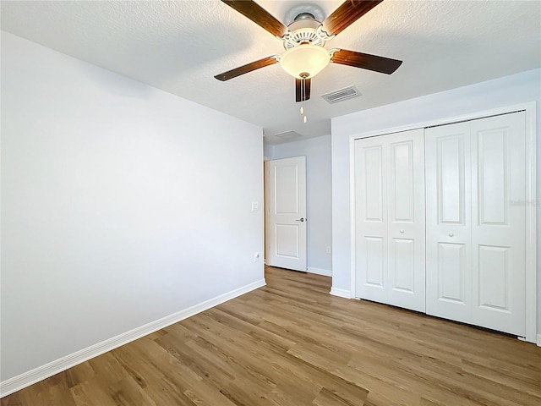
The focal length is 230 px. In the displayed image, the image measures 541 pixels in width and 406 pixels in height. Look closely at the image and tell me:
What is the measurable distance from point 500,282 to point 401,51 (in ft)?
7.43

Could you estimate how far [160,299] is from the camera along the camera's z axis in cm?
236

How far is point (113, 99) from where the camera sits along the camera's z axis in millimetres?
2066

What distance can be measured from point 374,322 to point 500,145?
209 centimetres

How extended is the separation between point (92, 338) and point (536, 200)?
156 inches

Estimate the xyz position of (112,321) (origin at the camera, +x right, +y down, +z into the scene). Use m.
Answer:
(-1.38, 1.04, 2.03)

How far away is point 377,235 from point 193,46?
2702 millimetres

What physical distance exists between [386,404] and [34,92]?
3.16 meters

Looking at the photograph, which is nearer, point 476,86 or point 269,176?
point 476,86

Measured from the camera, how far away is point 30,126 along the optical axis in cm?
166

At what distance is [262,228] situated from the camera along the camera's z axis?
3.60 m

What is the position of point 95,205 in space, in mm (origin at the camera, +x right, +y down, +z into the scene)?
(-1469, 25, 1951)

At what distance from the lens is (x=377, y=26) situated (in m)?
1.53

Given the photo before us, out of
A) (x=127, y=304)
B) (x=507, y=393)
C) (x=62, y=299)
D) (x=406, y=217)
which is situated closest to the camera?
(x=507, y=393)

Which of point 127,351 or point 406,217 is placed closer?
point 127,351

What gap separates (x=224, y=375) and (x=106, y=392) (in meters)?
0.77

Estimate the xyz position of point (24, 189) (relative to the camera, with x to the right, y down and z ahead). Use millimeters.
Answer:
(-1723, -98, 1627)

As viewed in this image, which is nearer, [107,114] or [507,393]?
[507,393]

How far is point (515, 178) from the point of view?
83.0 inches

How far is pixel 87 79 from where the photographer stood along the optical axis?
6.29 feet

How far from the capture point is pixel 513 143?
212 centimetres

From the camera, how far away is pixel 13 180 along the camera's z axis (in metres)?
1.58

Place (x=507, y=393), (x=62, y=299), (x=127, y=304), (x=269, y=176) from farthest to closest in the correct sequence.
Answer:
1. (x=269, y=176)
2. (x=127, y=304)
3. (x=62, y=299)
4. (x=507, y=393)
